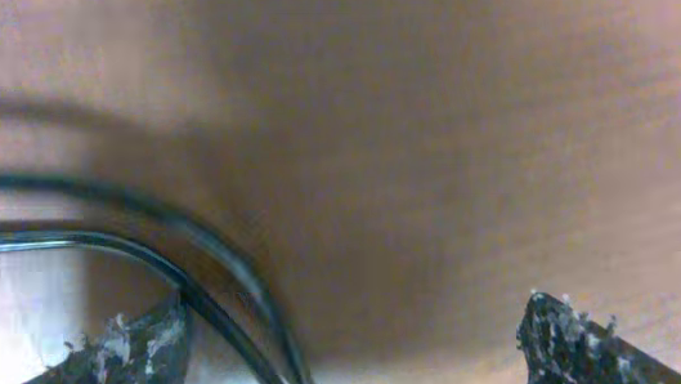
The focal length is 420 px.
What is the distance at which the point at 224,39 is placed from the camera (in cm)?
10.2

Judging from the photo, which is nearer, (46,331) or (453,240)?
(46,331)

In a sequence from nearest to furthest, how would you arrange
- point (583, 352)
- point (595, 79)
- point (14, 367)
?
point (583, 352)
point (14, 367)
point (595, 79)

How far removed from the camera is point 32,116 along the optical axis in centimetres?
9.3

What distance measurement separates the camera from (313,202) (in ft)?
0.352

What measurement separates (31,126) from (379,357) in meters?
0.100

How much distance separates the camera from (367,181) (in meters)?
0.111

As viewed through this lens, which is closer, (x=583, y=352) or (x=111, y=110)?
(x=583, y=352)

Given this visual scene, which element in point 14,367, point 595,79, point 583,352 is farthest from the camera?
point 595,79

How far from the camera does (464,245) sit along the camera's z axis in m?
0.117

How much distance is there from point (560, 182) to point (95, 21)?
0.130 metres

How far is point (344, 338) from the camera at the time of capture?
0.360 feet

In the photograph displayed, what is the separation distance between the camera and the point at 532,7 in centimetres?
12.1

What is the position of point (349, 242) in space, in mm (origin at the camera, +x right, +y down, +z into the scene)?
(2, 13, 110)

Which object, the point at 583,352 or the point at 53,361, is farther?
the point at 53,361

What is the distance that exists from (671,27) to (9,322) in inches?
7.99

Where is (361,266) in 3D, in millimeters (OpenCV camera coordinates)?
(6, 20, 110)

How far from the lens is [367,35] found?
0.110 metres

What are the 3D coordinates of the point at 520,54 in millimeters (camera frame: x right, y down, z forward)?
(53, -40, 121)

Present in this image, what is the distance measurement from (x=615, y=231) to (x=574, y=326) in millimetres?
70

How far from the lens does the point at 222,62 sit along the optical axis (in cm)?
10.2

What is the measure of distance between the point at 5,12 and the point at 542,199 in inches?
5.61
